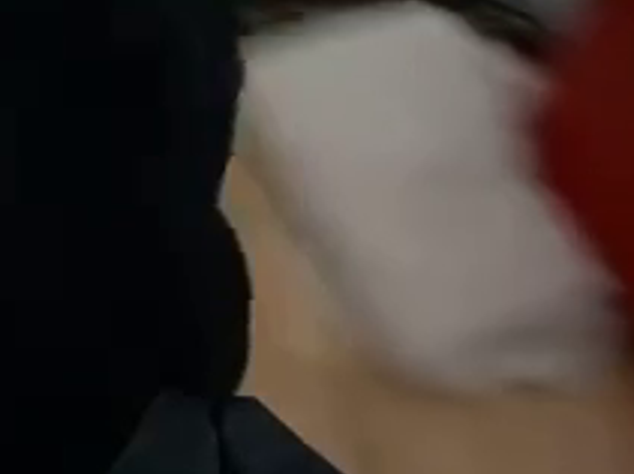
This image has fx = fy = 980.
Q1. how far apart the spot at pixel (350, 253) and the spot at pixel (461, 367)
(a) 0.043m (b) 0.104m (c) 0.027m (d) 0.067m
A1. b

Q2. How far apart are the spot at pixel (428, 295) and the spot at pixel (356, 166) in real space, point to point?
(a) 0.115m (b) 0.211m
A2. a

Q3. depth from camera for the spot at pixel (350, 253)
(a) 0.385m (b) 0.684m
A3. b

